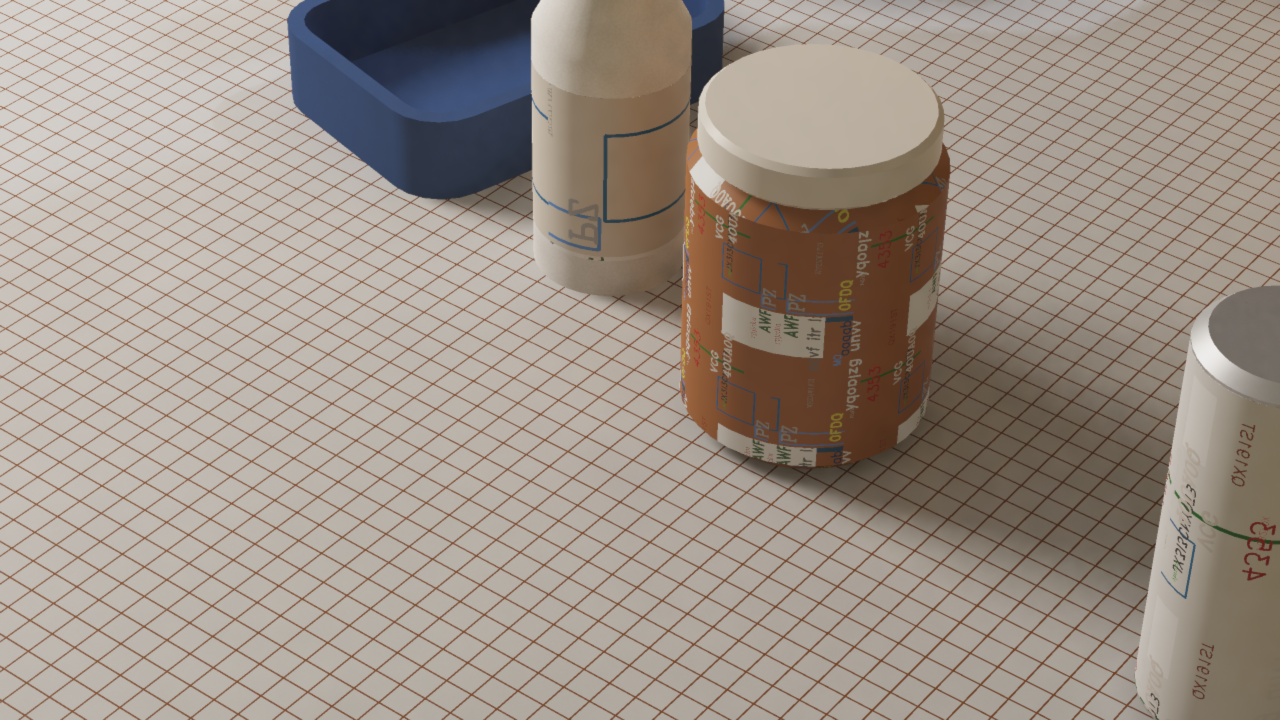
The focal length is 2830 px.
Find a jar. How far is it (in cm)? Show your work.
Pixel: (812, 254)
Edges: (807, 468), (822, 44)
Apparent span = sqrt((822 - 807)**2 + (468 - 44)**2) = 424 px
Actual span ~ 13.5 cm
Depth = focal length * actual span / apparent span = 2830 * 13.5 / 424 = 90.1 cm
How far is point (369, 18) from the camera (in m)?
1.10
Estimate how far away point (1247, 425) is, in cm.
74.4
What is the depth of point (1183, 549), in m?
0.78
